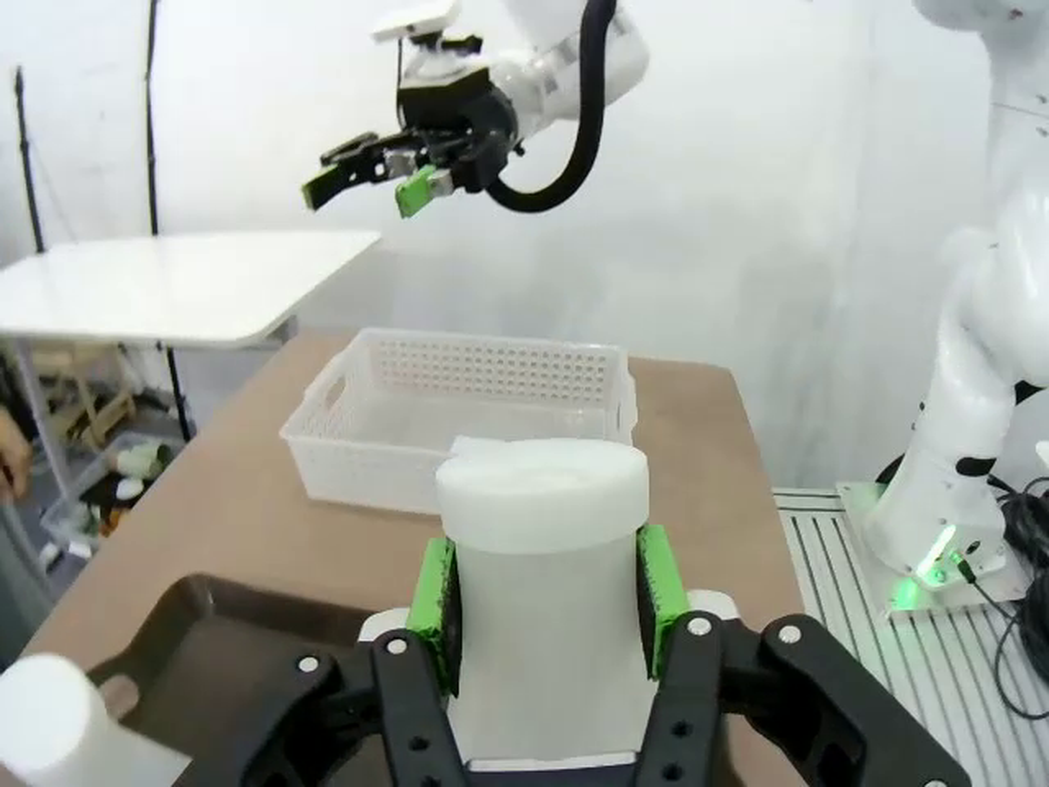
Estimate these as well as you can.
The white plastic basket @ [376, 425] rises 3 in from the work surface.
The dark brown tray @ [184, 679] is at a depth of 13 in.
